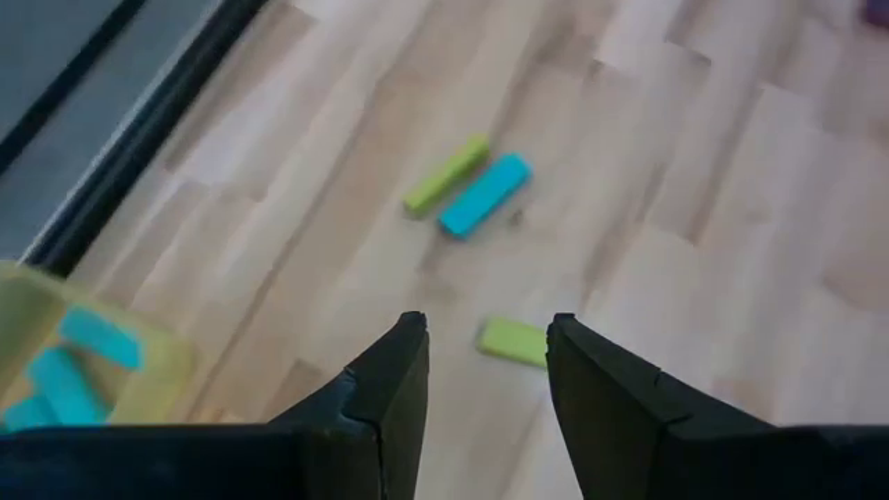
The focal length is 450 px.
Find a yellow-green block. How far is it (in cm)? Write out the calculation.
Location: (514, 340)
Edges: (509, 360), (519, 323)
Size in pixels = √((519 − 509)² + (360 − 323)²) = 38 px
True size ≈ 2.6 cm
Depth = focal length × true size / size in pixels = 450 × 2.6 / 38 = 30.8 cm
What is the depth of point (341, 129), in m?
0.358
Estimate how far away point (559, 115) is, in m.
0.357
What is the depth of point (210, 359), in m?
0.318
